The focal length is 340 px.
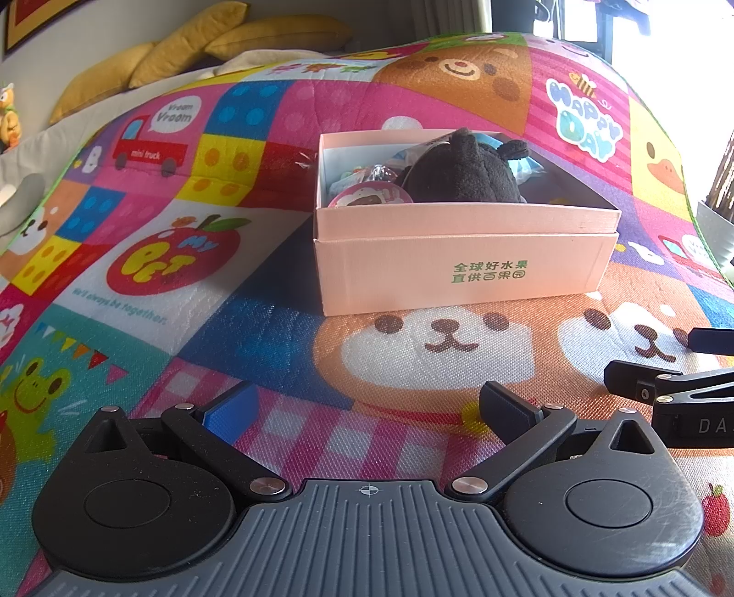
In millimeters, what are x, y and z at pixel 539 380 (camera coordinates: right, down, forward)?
(88, 40, 160)

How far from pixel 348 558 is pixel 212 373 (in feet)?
0.464

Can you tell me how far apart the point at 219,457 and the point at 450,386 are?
116 mm

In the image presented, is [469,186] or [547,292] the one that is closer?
[469,186]

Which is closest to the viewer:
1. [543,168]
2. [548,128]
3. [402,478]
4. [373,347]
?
[402,478]

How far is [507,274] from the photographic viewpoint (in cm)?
19.2

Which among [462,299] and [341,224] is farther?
[462,299]

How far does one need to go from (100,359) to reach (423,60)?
0.457 m

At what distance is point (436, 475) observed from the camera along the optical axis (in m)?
0.122

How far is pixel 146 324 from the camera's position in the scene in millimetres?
188

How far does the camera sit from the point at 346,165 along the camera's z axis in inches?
12.74

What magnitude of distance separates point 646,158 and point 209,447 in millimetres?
609

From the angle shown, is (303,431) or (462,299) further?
(462,299)

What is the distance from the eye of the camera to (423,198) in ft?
0.617

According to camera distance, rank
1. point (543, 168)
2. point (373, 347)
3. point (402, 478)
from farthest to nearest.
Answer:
point (543, 168)
point (373, 347)
point (402, 478)

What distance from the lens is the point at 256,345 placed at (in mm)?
179

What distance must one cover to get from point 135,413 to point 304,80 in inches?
15.39

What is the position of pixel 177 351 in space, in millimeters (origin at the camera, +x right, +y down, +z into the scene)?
(-108, 28, 172)

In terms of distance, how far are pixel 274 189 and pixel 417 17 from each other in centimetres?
72.7

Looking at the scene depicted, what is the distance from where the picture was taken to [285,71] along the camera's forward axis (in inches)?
14.98

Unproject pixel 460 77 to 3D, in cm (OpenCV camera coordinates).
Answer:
(10.9, -26.7, 33.6)

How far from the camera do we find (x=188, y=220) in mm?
314

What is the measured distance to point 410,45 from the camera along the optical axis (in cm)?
57.1
